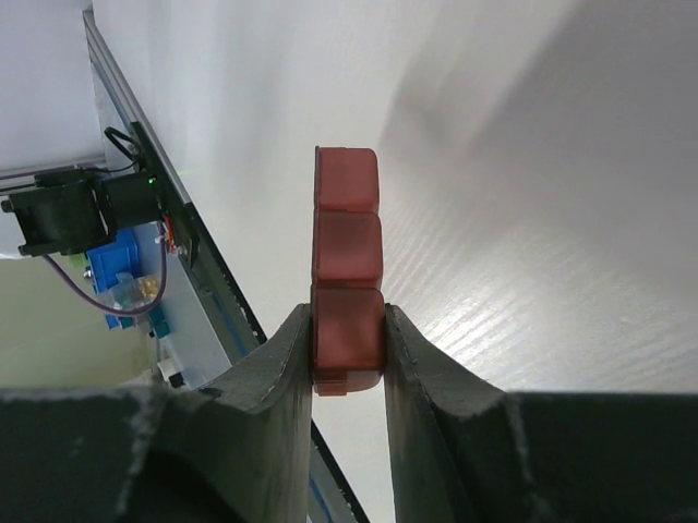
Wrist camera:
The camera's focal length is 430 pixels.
1. quick check: point [128, 191] or point [327, 302] closer to cam? Reply in plain English.
Point [327, 302] is in front.
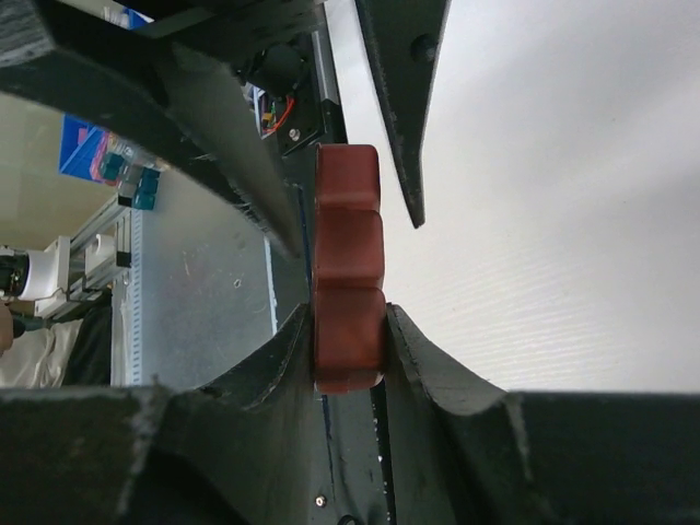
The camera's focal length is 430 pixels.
2. quick check: point [361, 287] or point [324, 479] closer to cam? Reply in plain English.
Point [361, 287] is in front.
